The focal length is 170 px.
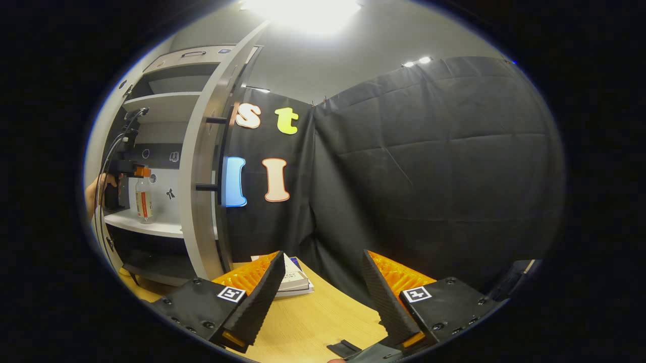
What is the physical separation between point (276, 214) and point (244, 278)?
94.9 cm

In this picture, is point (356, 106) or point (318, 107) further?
point (318, 107)

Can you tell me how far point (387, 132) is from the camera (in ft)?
2.485

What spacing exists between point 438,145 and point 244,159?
102.1 cm

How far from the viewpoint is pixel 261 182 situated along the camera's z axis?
0.931m

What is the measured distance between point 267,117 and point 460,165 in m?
1.187

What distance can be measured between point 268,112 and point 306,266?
1.197m

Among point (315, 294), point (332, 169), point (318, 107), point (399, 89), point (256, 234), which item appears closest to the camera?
point (315, 294)

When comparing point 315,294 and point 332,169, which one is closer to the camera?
point 315,294

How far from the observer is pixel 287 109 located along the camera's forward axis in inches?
44.46

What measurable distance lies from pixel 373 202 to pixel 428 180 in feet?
1.035

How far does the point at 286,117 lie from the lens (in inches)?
43.89

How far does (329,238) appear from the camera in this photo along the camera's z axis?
39.41 inches

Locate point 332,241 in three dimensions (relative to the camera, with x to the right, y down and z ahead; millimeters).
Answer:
(62, 410, 983)

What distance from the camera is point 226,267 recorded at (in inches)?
13.12

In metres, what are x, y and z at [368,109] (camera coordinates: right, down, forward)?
(0.277, -0.521, 0.846)

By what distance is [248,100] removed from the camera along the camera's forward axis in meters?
0.906

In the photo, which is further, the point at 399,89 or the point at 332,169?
the point at 332,169

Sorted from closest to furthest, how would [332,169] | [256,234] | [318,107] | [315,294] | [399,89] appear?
[315,294] → [399,89] → [256,234] → [332,169] → [318,107]

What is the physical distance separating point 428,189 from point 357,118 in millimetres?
637

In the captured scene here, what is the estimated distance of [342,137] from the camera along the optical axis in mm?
991

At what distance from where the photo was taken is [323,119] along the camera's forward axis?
1.151 m

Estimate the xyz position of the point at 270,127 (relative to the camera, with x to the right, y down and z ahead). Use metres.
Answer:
(-0.360, -0.453, 1.014)
